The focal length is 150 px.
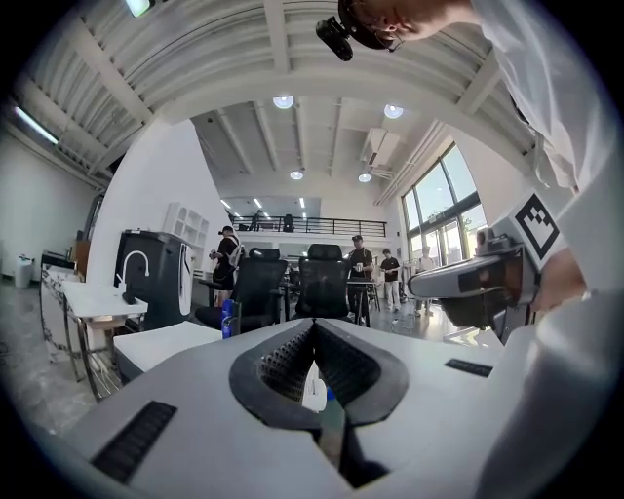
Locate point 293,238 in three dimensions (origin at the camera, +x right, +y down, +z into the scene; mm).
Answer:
(-731, -417, 6422)

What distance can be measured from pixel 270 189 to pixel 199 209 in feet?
15.27

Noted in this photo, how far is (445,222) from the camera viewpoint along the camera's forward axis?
344.3cm

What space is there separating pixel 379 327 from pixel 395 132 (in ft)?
19.61

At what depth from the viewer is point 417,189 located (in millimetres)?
4743

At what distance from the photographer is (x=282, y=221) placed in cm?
719.0

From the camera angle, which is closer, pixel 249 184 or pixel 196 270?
pixel 196 270

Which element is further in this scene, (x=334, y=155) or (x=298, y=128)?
(x=334, y=155)

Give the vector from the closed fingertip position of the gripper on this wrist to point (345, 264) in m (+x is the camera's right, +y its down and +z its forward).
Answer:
(0.353, 0.121, 1.365)

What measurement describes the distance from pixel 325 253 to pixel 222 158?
23.992 feet

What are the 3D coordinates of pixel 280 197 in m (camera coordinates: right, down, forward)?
(-1.513, -2.533, 7.052)

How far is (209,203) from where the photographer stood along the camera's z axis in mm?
3130

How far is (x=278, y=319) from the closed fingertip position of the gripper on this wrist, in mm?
1083

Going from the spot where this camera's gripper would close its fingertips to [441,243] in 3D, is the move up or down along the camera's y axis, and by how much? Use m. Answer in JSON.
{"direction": "up", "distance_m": 0.194}

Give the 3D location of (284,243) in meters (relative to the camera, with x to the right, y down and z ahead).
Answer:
(-1.176, -0.204, 6.477)

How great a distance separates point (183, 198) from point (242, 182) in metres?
5.28

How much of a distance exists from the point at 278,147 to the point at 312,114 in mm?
2273

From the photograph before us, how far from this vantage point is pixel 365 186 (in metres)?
7.05

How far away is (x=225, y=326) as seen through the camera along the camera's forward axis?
546 millimetres

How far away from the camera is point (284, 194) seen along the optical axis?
6.93 metres

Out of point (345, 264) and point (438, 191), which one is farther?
point (438, 191)

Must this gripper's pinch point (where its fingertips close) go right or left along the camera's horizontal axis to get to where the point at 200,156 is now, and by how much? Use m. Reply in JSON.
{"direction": "left", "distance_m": 2.521}

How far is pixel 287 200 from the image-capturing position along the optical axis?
24.661 feet

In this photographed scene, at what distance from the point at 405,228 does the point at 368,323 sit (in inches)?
213.46

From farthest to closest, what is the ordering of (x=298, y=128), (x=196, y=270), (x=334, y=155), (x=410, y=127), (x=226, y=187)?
(x=226, y=187), (x=334, y=155), (x=298, y=128), (x=410, y=127), (x=196, y=270)

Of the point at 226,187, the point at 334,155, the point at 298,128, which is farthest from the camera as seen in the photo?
the point at 226,187

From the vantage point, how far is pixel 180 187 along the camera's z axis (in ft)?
7.12
